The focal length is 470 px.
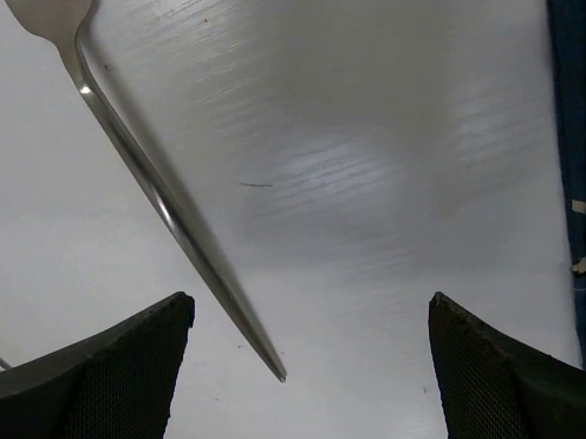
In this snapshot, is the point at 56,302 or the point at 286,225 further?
the point at 56,302

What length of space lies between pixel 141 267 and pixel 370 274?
94 millimetres

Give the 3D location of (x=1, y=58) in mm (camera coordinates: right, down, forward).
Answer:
(-89, -49, 151)

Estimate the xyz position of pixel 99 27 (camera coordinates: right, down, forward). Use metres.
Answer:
(-0.055, -0.055, 0.141)

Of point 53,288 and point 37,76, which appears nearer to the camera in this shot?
point 37,76

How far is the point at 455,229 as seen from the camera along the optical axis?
0.534 feet

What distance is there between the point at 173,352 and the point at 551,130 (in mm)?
132

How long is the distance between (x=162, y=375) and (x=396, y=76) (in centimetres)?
10.8

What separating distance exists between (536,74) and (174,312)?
125 millimetres

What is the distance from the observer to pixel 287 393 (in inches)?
9.25

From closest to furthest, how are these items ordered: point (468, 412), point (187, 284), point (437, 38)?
point (468, 412), point (437, 38), point (187, 284)

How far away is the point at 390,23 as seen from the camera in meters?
0.13

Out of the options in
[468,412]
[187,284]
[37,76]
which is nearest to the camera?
[468,412]

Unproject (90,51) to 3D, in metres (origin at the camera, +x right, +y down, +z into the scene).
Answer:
(-0.060, -0.050, 0.145)

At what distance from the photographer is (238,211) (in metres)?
0.17

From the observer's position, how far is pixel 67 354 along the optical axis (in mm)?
97

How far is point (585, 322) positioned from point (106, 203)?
0.19 meters

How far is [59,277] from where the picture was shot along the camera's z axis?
206mm

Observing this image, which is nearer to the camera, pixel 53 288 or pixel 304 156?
pixel 304 156

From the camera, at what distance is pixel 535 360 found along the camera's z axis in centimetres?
8.7

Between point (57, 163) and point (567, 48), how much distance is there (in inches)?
6.55

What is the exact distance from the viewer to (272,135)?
15.2 centimetres

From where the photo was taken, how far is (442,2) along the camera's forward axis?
0.12 metres
